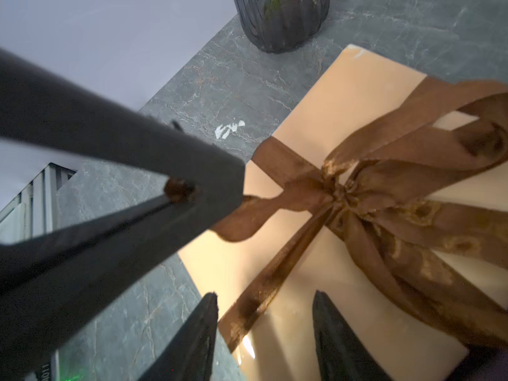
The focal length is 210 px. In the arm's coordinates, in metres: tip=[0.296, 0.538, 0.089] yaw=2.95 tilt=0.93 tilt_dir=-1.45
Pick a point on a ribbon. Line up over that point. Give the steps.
Ribbon: at (254, 296)
Going straight down, the gripper lands at: (270, 305)
Error right in the picture ≈ -0.008 m
Error up in the picture ≈ 0.004 m
Picture right, in the arm's axes = (cos(yaw), sin(yaw)) = (cos(2.95), sin(2.95)) = (-0.982, 0.190)
Picture up, in the arm's axes = (-sin(yaw), cos(yaw)) = (-0.190, -0.982)
Move = error right × picture right + error up × picture up = -0.008 × (-0.982, 0.190) + 0.004 × (-0.190, -0.982) = (0.007, -0.005) m
Target = tip + move = (0.296, 0.538) + (0.007, -0.005) = (0.303, 0.533) m
Distance to move = √(0.007² + (-0.005)²) = 0.009 m
Lined up before the move (within 0.02 m)? 0.009 < 0.02, so yes
